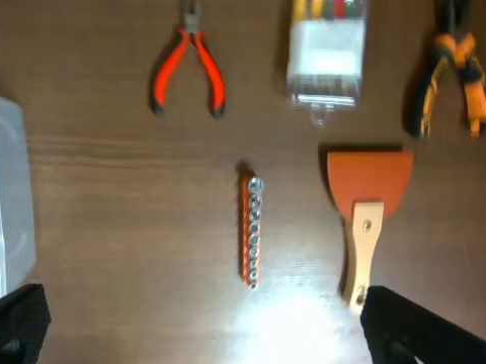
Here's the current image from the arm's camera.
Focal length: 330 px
Question: How much should the claw move across and up or down to aim at the orange-and-black pliers at (189, 34)?
Answer: 13 millimeters left, then 68 millimeters up

Question: How far past the fingertips, in the pointing direction, is the orange scraper?
Answer: 248 millimeters

Question: Tell me the along-axis distance from the gripper's tips to the wooden handle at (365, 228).
Answer: 231 millimeters

Question: what depth is the orange-and-black pliers at (189, 34) at
Answer: 311 millimeters

